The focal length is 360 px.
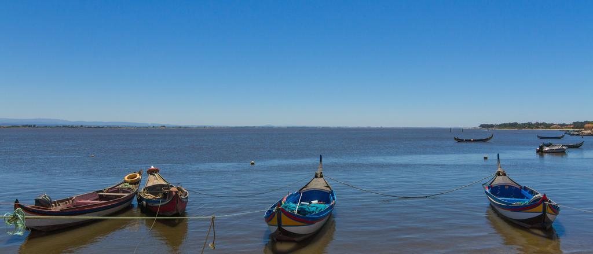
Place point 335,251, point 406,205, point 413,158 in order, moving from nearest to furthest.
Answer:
point 335,251 < point 406,205 < point 413,158

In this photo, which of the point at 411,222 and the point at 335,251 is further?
the point at 411,222

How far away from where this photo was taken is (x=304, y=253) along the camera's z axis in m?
14.8

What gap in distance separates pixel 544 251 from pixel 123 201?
20955 mm

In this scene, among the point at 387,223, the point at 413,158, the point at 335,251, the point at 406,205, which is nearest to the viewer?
the point at 335,251

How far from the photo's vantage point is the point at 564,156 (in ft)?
181

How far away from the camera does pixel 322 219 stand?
16.6m

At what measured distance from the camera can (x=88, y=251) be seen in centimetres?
1520

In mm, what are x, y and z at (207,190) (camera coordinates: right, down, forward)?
(-6808, 4878, 27625)

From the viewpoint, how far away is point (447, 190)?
1072 inches

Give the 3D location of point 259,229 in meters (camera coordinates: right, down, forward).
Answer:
(-1.82, 5.03, 17.61)

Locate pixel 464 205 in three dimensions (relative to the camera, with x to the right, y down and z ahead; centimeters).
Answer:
(1034, 484, 2217)

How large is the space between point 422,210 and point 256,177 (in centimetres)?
1734

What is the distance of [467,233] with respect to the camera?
16984 mm

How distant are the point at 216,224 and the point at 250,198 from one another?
6.04 m

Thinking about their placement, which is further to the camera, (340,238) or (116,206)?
(116,206)

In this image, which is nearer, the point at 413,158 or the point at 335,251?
the point at 335,251

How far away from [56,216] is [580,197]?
102 ft

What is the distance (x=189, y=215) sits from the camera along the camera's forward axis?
20.6 meters

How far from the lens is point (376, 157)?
54.4 m

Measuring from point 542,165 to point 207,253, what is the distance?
43.1 metres

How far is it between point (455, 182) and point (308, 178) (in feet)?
42.0

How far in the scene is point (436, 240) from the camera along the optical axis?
52.6ft
